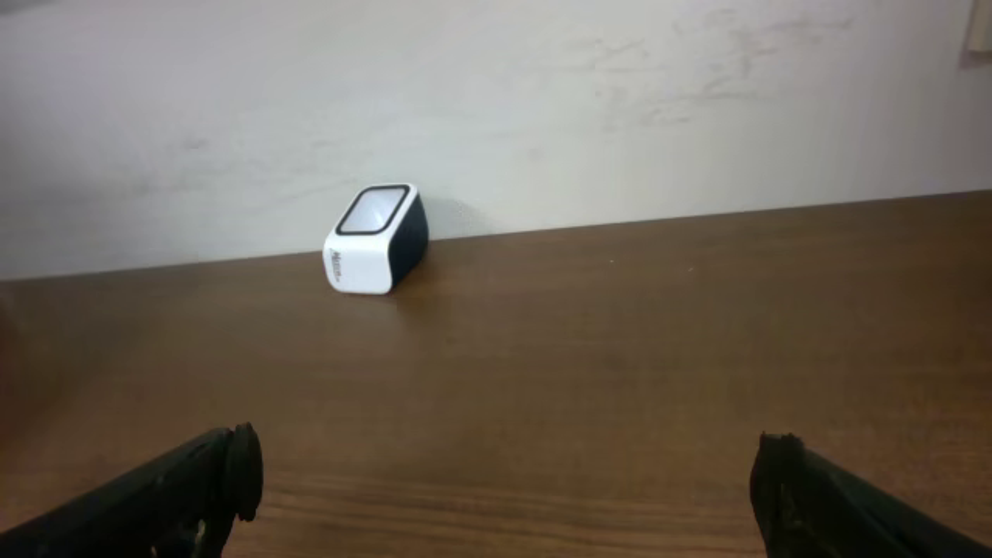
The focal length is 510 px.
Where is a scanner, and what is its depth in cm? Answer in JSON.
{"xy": [375, 241], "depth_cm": 54.2}
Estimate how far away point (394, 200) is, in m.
0.583
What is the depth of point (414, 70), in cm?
57.5
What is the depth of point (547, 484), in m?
0.300
